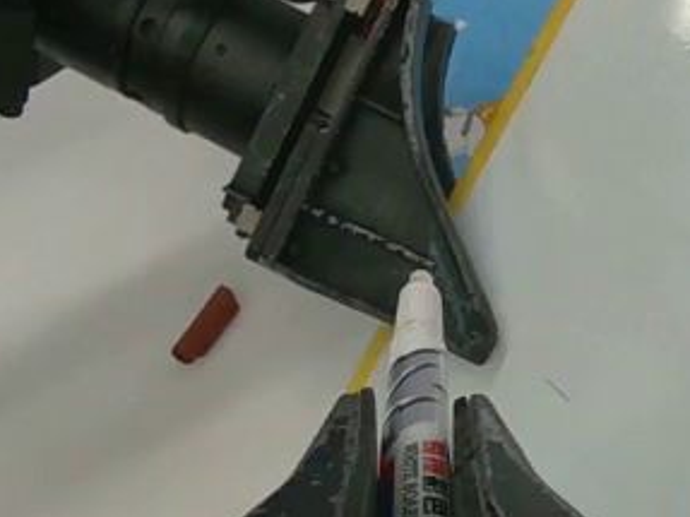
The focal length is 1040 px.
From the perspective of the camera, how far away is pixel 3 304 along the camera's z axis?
1.705 feet

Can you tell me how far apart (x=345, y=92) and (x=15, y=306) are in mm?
252

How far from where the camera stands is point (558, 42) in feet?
1.078

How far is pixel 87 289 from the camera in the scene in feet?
1.707

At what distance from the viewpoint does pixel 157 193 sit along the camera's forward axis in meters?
0.560

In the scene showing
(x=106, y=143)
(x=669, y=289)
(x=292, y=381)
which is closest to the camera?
(x=669, y=289)

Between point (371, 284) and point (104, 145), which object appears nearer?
point (371, 284)

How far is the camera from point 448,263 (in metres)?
0.345

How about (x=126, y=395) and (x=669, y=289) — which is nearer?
(x=669, y=289)

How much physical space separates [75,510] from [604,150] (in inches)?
10.63

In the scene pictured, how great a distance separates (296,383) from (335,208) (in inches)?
6.03

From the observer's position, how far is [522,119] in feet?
1.111

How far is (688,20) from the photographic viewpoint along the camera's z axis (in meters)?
0.301

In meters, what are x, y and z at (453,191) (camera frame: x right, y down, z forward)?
(0.038, -0.023, 0.360)

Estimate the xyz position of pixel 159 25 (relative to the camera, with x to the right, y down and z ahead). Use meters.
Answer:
(-0.060, -0.077, 0.352)

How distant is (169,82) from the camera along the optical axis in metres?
0.357

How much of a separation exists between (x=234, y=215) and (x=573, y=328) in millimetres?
116

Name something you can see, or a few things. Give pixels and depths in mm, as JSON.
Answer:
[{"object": "marker", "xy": [419, 465], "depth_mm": 129}]
